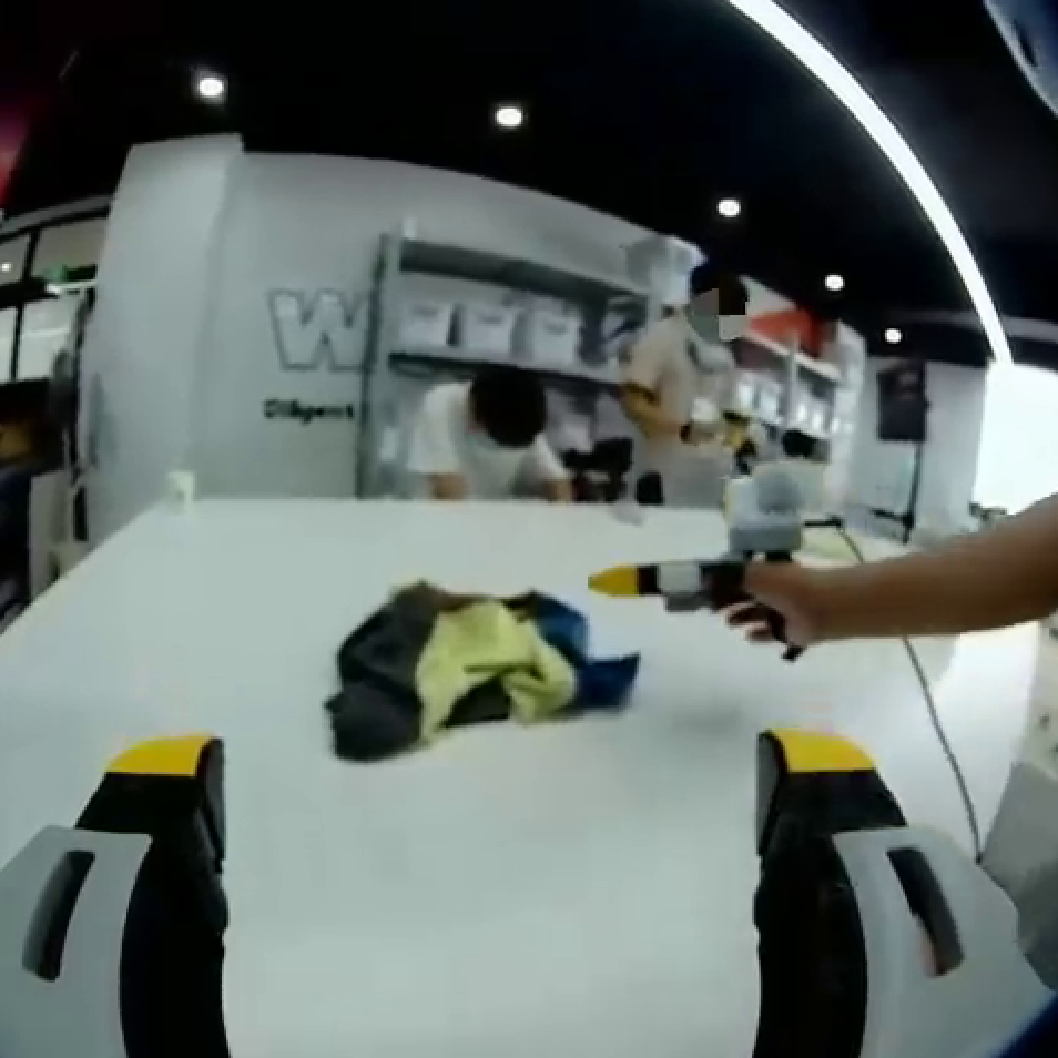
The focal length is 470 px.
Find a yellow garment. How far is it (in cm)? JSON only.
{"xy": [477, 644], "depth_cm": 41.6}
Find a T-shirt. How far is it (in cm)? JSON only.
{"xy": [449, 444], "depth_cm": 134.1}
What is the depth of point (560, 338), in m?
2.310
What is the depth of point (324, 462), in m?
2.591
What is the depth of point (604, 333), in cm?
301.9
